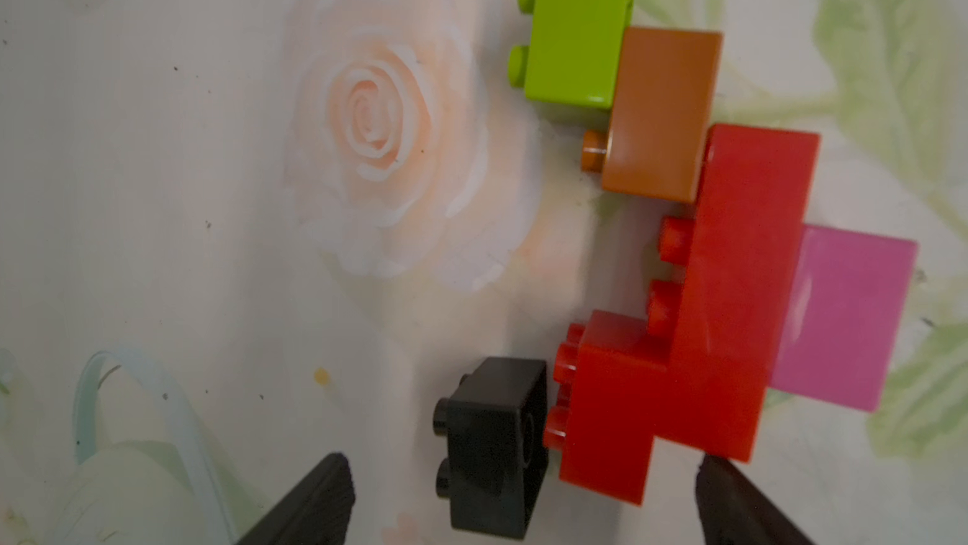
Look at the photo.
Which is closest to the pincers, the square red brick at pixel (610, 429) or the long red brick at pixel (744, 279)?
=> the square red brick
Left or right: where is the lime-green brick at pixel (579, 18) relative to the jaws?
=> right
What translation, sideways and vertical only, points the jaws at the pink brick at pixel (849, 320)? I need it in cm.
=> right 6.5 centimetres; up 3.6 centimetres
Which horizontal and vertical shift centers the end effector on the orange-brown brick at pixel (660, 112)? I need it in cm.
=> right 2.8 centimetres; up 7.1 centimetres
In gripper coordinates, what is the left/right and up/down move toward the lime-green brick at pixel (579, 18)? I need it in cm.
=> right 1.1 centimetres; up 8.7 centimetres
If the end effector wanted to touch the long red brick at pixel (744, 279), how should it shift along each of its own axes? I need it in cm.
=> right 4.6 centimetres; up 4.1 centimetres; forward 1.3 centimetres
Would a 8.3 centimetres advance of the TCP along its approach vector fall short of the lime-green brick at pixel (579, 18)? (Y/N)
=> N
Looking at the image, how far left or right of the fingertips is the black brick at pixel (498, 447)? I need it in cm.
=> left 0.8 centimetres
